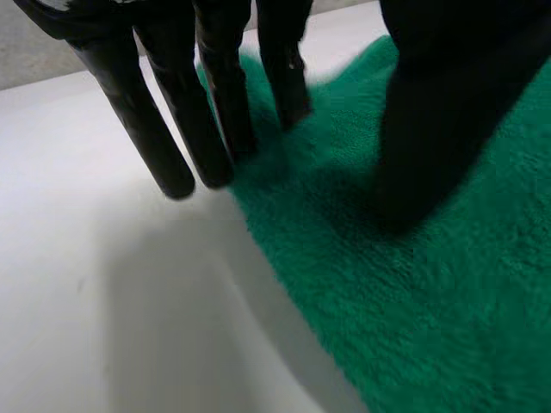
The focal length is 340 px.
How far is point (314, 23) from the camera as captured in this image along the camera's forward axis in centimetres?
68.7

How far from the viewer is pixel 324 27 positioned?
653 mm

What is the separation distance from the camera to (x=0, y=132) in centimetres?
36.2

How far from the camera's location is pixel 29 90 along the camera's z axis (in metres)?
0.48

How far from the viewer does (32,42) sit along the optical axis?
500mm
